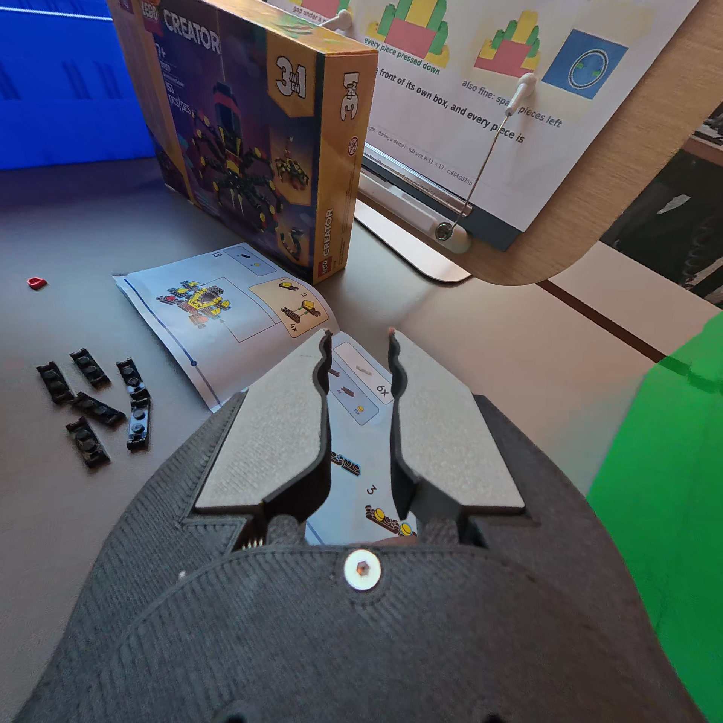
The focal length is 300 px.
Question: Depth reading at the grey table at (98,528)? A rough figure will do. Spell it out.
Answer: Fourteen centimetres.

Question: camera to the point at (180,269) distance pls
A rough figure will do. Spell it out.
Answer: Twenty-three centimetres.

Question: Distance, the grey table at (98,528) to the open booklet at (234,309)? A rough figure will do. Spell it out.
Answer: Thirteen centimetres.

Question: Depth of the open booklet at (234,309) from the viewer? A rough figure will do. Spell it out.
Answer: Twenty centimetres.

Question: Which is the more distant of the point at (49,64) and the point at (654,211)?
Answer: The point at (654,211).

Question: What depth would a depth sensor at the camera report for the point at (72,68)? A rough figure will do. Spell it out.
Answer: Twenty-four centimetres.

